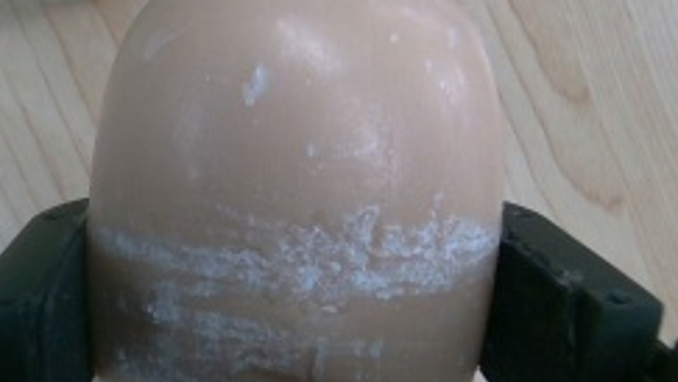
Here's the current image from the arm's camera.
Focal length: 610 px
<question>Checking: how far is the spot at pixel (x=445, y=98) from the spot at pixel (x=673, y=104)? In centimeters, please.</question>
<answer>14.4 cm</answer>
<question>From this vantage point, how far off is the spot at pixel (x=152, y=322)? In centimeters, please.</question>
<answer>6.5 cm</answer>
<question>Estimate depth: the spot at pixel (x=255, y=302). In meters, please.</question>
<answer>0.064 m</answer>
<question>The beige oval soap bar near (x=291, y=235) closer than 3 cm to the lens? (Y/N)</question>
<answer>N</answer>
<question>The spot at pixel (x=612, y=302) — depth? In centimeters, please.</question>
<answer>6.9 cm</answer>
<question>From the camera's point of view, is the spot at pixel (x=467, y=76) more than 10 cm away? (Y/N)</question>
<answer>N</answer>
